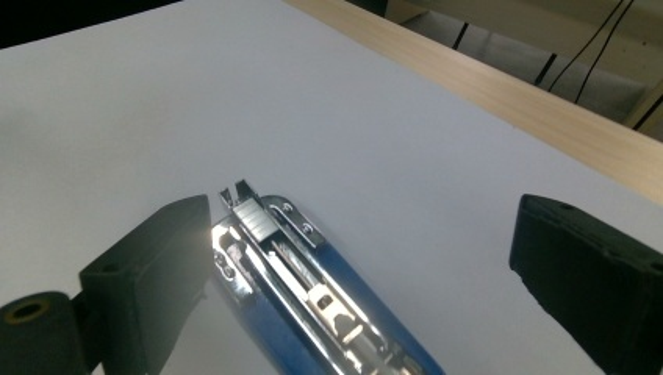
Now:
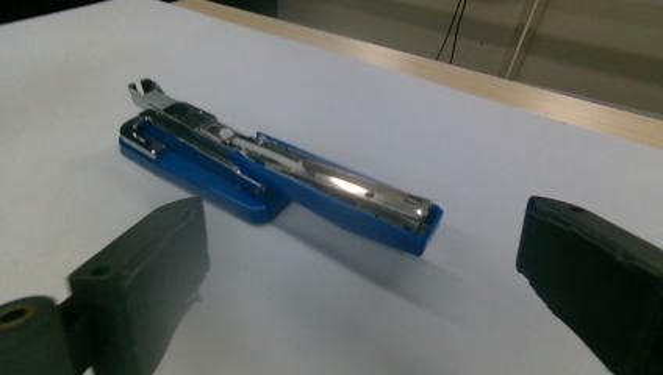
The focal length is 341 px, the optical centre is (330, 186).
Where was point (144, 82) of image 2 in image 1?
[239, 185]
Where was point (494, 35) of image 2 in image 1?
out of view
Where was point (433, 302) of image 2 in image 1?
out of view
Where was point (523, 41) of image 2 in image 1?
out of view
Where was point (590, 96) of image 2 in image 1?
out of view
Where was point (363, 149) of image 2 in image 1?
[529, 331]
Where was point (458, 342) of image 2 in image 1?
out of view
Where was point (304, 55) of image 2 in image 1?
[441, 109]
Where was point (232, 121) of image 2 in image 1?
[341, 225]
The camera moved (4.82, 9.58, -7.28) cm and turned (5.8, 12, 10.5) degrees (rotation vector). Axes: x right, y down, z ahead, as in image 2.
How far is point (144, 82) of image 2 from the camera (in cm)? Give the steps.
Same point in image 1: (239, 185)
Lens distortion: small
Corrected for the turn = (239, 185) rotated by (-5.8, -12, -10.5) degrees = (161, 246)
Shift in y = 246 - 82 = 164 px
Pixels from centre = 246 - 186 = 60 px
Depth = (focal length · move down - pixels from centre · move ahead) / shift = (341 · 9.58 - 60 · (-7.28)) / 164 = (3266.78 - (-436.8)) / 164 = 3703.58 / 164 = 22.6 cm
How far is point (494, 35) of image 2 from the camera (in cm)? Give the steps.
Same point in image 1: out of view, so can't triangulate
Depth ≈ 123.7 cm
